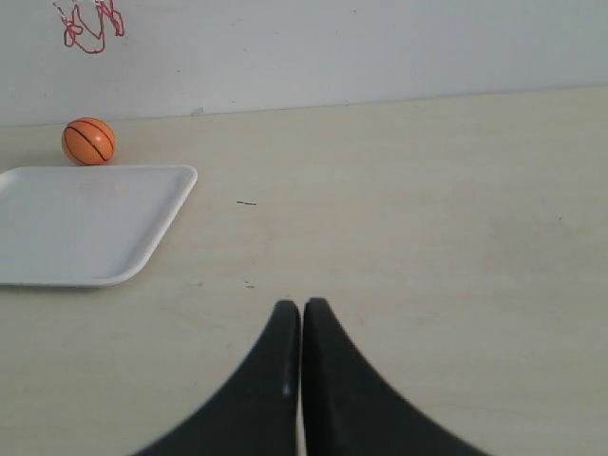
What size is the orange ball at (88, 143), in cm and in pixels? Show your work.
Real size ≈ 5.6 cm
Edges: (88, 118), (88, 164)
Apparent size = 164 - 118 = 46 px
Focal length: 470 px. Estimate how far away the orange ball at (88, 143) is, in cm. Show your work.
Depth = focal length × real size / apparent size = 470 × 5.6 / 46 = 57.2 cm
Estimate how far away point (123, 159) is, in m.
0.596
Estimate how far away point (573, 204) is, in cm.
42.4
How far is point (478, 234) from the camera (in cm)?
40.5
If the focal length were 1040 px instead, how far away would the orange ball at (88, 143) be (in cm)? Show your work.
Depth = focal length × real size / apparent size = 1040 × 5.6 / 46 = 126.6 cm
